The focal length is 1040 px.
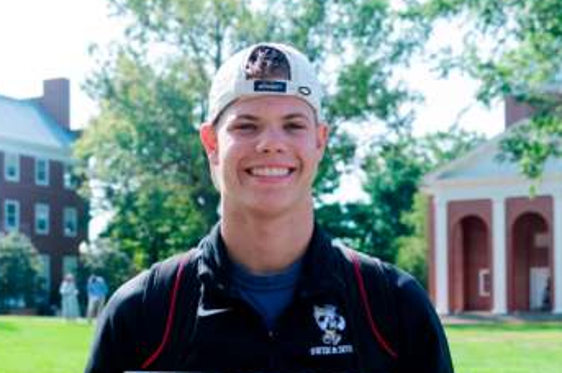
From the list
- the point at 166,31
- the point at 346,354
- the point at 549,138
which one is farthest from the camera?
the point at 166,31

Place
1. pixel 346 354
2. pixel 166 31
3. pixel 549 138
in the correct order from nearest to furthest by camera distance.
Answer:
1. pixel 346 354
2. pixel 549 138
3. pixel 166 31

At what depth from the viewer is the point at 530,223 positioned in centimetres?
5905

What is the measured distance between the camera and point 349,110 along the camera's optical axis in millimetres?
51333

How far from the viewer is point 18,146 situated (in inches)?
2723

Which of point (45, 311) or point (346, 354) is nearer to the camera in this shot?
point (346, 354)

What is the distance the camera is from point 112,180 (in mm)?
51405

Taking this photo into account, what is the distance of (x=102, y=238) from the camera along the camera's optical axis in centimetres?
6124

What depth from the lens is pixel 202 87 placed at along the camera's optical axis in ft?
165

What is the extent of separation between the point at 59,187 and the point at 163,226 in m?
20.6

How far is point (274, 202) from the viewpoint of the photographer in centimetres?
255

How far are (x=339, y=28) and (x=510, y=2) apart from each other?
16701 millimetres

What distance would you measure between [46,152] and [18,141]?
285cm

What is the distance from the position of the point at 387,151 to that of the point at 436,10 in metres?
16.3

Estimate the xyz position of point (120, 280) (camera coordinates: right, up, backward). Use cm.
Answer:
(-904, -531, -5849)

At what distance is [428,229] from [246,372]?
191ft

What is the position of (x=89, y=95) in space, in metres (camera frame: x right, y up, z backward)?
(-9.47, 4.45, -52.05)

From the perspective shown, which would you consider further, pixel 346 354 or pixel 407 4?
pixel 407 4

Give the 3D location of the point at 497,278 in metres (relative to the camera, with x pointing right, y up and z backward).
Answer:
(11.71, -5.03, -56.53)

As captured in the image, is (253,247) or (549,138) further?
(549,138)

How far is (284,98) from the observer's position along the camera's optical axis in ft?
8.43

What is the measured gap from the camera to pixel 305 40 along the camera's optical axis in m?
52.0

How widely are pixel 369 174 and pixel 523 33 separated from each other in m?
18.6
